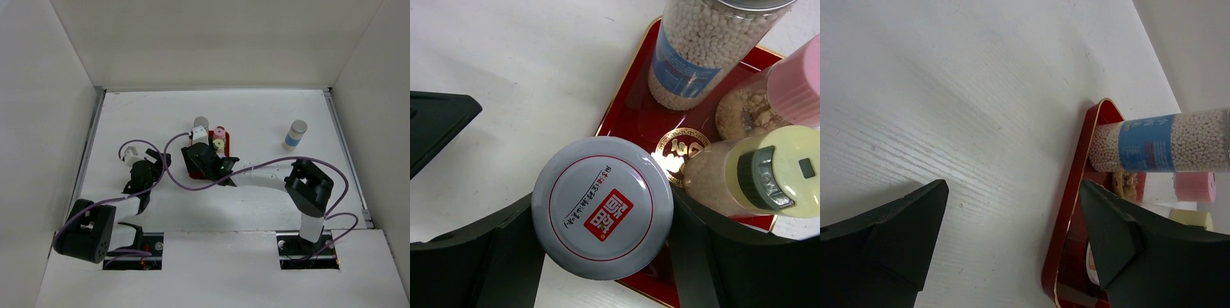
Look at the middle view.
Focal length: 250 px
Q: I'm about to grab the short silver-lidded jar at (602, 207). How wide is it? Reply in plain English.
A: About 59 millimetres.
